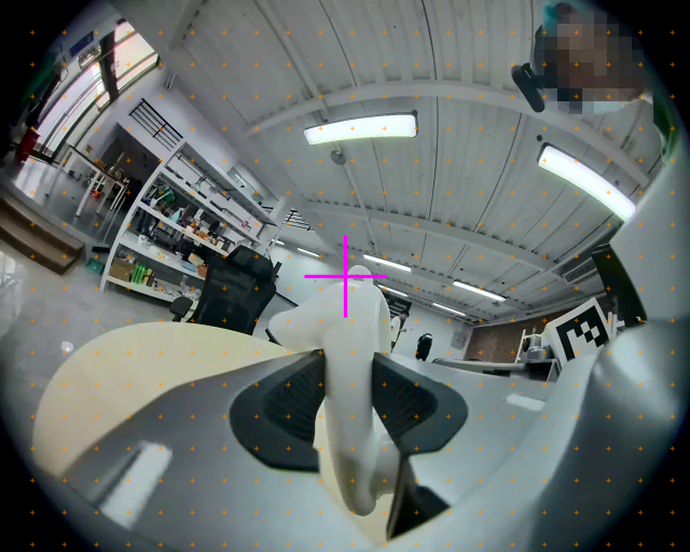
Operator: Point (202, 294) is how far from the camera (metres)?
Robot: 0.85
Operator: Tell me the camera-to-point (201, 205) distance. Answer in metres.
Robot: 1.66
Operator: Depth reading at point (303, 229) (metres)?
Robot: 5.54
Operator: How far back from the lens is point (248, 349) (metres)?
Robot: 0.58
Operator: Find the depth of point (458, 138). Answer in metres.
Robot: 1.07
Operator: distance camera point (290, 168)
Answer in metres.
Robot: 2.61
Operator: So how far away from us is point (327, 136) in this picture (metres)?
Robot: 1.35
